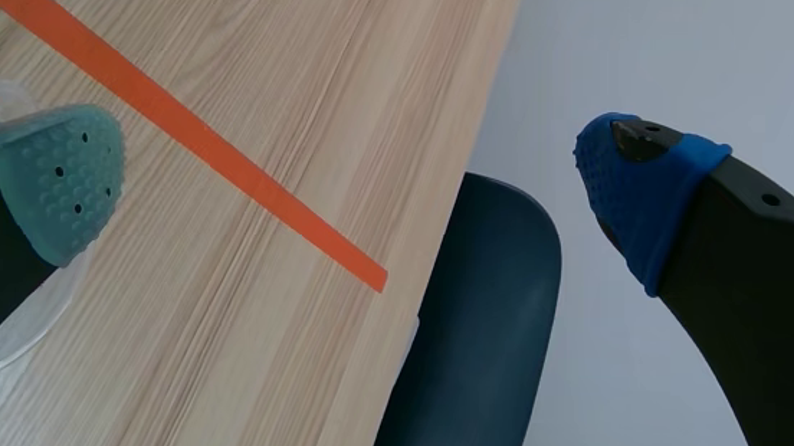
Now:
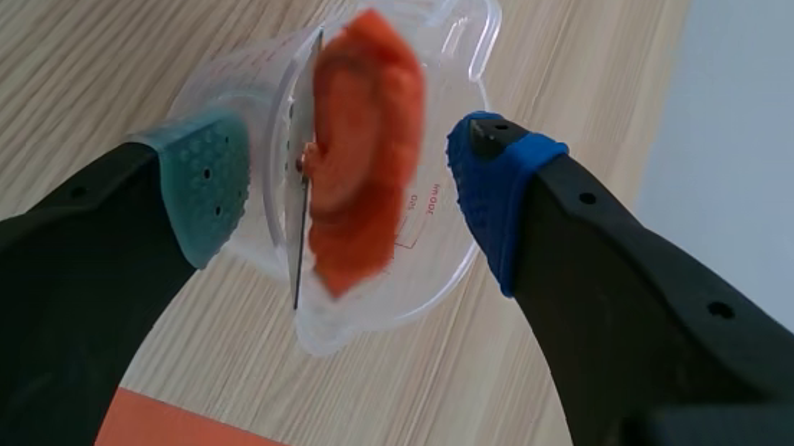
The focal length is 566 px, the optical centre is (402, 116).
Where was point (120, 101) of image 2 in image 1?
out of view
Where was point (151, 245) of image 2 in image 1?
on the gripper
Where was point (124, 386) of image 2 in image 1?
[81, 19]
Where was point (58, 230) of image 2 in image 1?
on the gripper
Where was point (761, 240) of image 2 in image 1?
hidden
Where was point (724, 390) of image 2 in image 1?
on the gripper
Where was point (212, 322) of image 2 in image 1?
[140, 3]
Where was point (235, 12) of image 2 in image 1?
out of view
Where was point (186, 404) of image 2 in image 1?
[122, 51]
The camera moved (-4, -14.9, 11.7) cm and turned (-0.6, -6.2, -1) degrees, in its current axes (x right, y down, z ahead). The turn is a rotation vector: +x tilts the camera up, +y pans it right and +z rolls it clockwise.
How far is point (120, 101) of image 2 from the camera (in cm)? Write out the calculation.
In image 1: out of view, so can't triangulate
Depth by eye ≈ 18.8 cm
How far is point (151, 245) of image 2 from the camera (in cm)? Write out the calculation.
In image 1: it moves with the camera, so can't triangulate
Depth by eye ≈ 7.9 cm
